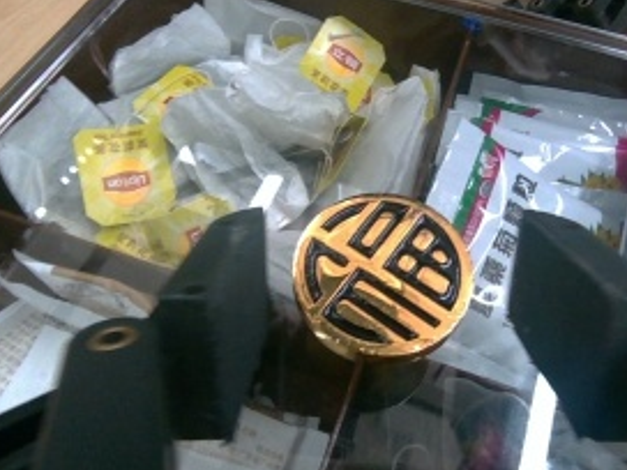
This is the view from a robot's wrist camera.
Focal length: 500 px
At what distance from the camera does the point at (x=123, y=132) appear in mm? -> 168
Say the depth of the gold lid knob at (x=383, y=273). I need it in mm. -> 91
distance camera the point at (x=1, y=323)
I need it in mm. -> 164
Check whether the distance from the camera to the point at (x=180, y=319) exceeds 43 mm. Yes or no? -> Yes.
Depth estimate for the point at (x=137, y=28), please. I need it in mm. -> 186
